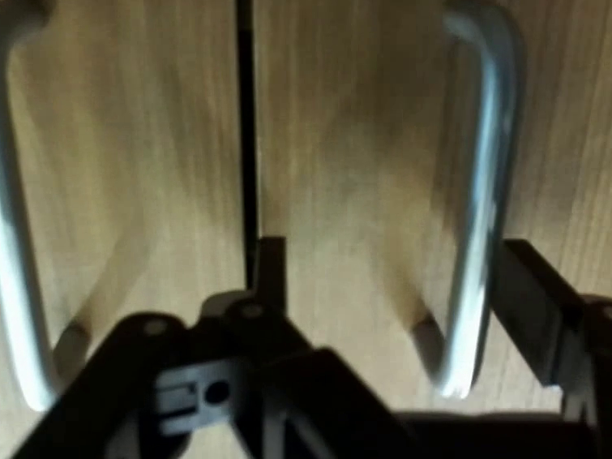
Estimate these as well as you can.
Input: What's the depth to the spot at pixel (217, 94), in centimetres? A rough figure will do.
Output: 15
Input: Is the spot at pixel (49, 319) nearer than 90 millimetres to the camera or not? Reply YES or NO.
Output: NO.
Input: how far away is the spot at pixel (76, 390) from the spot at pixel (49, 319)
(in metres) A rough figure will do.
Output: 0.09
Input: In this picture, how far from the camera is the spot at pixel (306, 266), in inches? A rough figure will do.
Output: 7
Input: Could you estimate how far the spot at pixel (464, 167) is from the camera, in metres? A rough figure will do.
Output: 0.16
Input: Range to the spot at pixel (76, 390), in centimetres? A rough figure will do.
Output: 10
